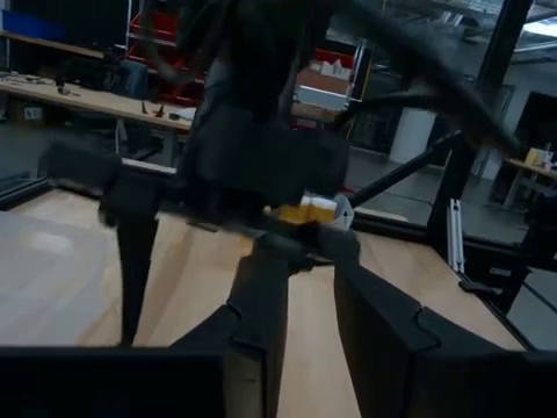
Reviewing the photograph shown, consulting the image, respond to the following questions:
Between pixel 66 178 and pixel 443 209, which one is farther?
pixel 443 209

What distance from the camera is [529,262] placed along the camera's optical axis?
761mm

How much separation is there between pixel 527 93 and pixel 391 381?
586.7 centimetres

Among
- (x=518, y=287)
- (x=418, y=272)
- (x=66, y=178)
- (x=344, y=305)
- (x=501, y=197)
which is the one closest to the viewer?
(x=344, y=305)

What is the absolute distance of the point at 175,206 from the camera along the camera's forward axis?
21.2cm

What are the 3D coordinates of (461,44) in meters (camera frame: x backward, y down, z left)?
(-4.796, -2.113, -2.352)

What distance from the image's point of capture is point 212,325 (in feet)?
0.218

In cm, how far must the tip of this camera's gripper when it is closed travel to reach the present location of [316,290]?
42.1

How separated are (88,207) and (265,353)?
2.015ft

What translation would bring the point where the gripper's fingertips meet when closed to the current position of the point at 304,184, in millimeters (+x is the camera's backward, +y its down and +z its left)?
(-80, -33, -2)

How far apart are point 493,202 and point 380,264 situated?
4.668 m

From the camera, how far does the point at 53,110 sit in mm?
3651

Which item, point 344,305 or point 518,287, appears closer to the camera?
point 344,305

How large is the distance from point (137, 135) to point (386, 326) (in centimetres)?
282.3

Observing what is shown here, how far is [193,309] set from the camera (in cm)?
41.6

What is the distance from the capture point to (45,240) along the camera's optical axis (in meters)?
0.359

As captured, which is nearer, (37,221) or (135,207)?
(135,207)

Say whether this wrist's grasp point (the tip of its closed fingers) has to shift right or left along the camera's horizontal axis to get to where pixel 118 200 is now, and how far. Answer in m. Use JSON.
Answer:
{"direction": "left", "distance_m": 0.093}

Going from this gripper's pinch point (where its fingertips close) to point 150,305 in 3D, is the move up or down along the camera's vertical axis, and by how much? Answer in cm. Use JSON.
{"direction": "down", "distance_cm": 8.5}

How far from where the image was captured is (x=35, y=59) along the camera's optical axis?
3066 millimetres

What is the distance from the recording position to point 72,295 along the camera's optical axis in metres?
0.408

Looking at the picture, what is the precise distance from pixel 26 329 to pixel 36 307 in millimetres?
40

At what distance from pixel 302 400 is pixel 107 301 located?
0.764 feet

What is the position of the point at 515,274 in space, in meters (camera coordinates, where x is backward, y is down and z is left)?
(-0.767, 0.136, -0.491)

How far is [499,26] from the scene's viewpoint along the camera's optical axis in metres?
0.671

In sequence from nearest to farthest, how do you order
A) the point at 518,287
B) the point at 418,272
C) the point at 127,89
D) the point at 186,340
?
the point at 186,340 → the point at 418,272 → the point at 518,287 → the point at 127,89

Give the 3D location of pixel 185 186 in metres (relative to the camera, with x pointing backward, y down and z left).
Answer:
(-0.211, -0.013, 0.052)
